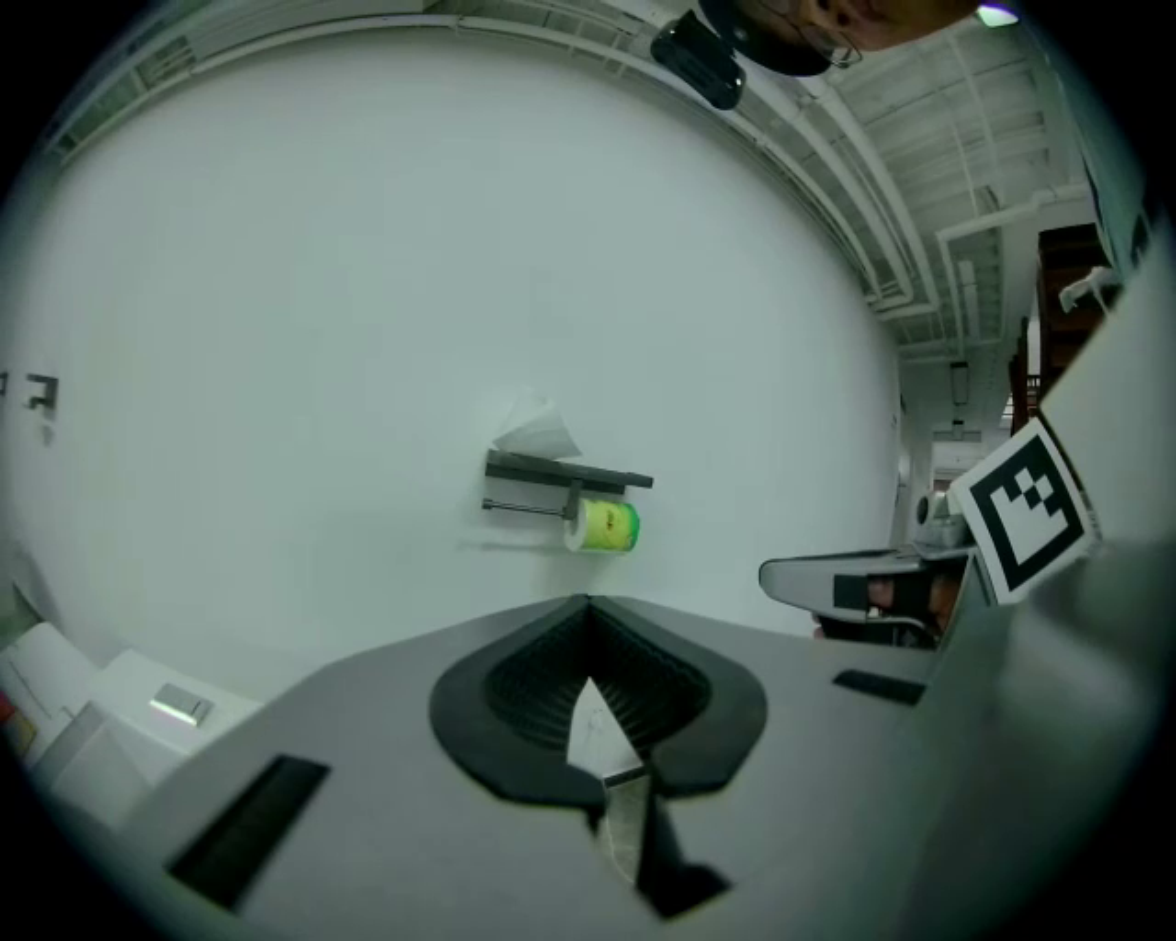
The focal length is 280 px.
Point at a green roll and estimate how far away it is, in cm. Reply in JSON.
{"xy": [605, 528], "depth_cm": 44.3}
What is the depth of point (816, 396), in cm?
84.0
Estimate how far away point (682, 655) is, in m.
0.063
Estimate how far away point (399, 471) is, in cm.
42.4
